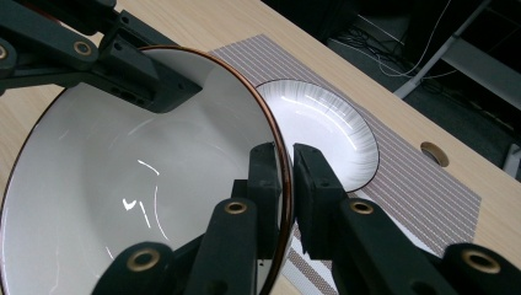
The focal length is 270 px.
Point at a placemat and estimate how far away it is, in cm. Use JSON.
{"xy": [422, 197], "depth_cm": 35.7}
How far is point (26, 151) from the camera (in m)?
0.119
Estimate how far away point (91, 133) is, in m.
0.134
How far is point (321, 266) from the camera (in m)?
0.259
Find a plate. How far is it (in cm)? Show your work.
Location: (321, 122)
Endpoints: (264, 84), (376, 168)
Size in the image = √((376 - 264)² + (168 - 84)²) = 140 px
Real size ≈ 17.8 cm
Distance = focal length × real size / size in the image = 270 × 17.8 / 140 = 34.3 cm
